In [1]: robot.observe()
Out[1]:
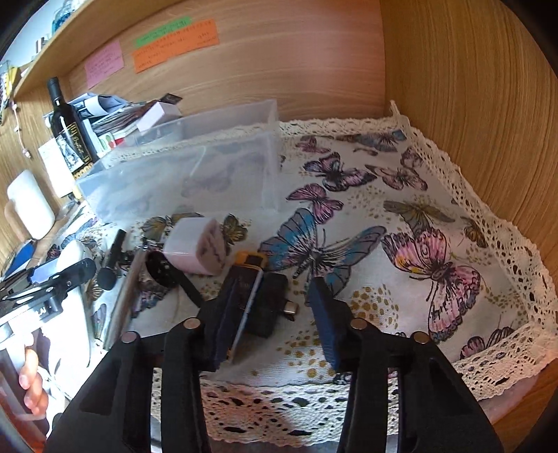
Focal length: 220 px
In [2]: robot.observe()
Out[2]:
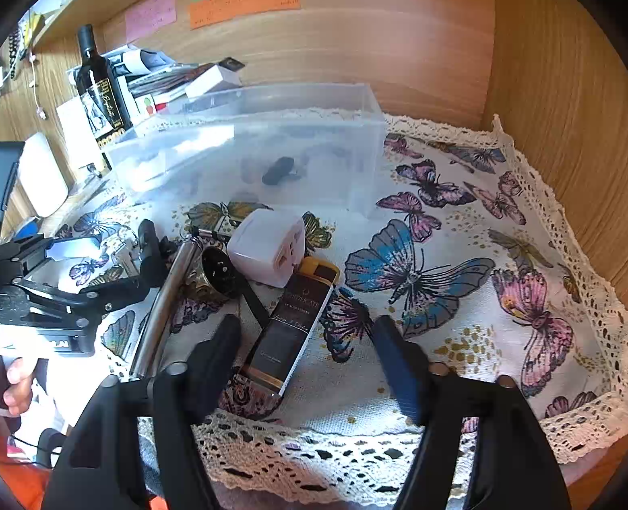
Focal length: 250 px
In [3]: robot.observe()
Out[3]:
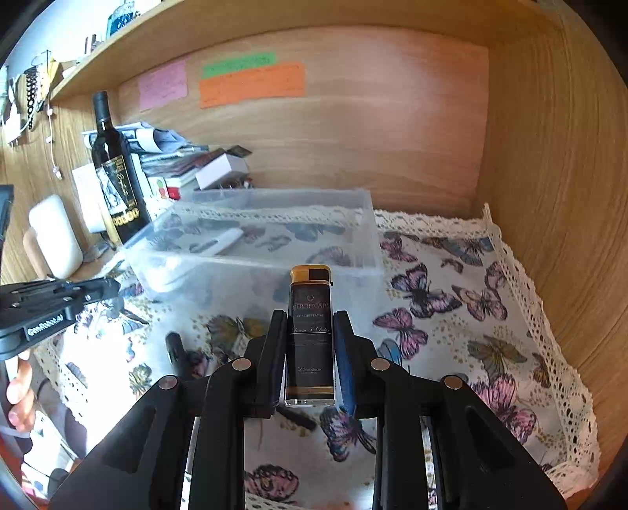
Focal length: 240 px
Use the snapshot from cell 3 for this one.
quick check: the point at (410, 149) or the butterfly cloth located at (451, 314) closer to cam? The butterfly cloth located at (451, 314).
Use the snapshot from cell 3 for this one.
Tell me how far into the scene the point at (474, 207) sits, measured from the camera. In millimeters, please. 358 mm.
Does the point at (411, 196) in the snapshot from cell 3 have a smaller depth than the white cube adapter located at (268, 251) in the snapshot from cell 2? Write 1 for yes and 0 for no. 0
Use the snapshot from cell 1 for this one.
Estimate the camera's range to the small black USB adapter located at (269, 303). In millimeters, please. 122 mm.
